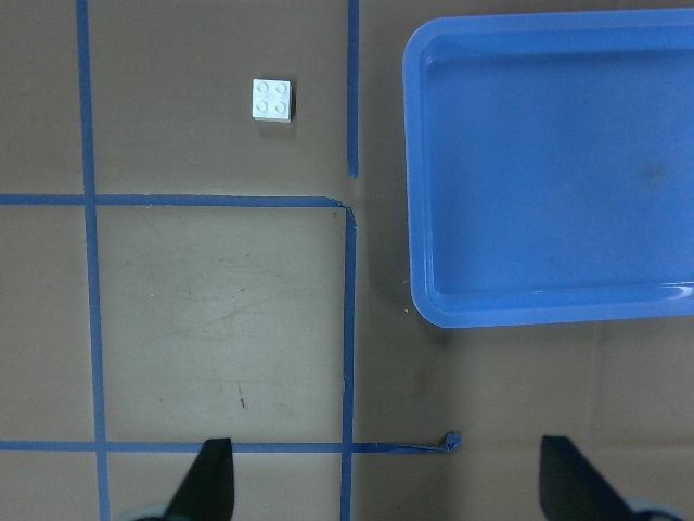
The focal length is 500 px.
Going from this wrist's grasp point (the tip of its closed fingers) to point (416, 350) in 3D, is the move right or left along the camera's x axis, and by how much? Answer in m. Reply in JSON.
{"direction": "right", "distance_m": 0.052}

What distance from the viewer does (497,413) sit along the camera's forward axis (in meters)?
0.49

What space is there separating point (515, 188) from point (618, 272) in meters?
0.13

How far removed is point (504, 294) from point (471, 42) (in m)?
0.23

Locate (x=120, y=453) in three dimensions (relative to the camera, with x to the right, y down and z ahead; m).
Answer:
(-0.224, 0.186, 0.492)

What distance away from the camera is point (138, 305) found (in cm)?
47.5

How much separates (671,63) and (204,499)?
524 millimetres

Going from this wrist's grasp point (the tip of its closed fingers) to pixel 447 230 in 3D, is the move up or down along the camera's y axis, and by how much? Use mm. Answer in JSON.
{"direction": "up", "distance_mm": 87}

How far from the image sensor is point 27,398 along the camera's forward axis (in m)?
0.48

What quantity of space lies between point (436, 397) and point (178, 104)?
14.39 inches

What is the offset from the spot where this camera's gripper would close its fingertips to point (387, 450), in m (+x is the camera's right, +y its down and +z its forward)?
(0.025, 0.128, 0.335)

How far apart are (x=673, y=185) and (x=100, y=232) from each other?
535mm

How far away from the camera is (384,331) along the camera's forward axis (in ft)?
1.58

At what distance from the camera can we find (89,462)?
492mm

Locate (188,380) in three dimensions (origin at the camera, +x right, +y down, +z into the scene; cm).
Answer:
(-15.5, 11.3, 48.4)

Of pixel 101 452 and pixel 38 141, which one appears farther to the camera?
pixel 101 452

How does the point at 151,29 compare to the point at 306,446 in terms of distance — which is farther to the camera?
the point at 306,446

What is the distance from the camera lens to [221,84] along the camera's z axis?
1.486 feet

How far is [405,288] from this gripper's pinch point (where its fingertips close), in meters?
0.32

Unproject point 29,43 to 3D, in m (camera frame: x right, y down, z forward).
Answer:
(-0.285, -0.195, 0.446)

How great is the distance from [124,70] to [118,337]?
0.805 ft

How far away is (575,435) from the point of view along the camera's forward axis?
49.7 cm

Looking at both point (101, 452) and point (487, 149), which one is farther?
point (101, 452)

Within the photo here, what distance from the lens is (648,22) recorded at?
0.42 meters

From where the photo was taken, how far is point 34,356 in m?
0.48
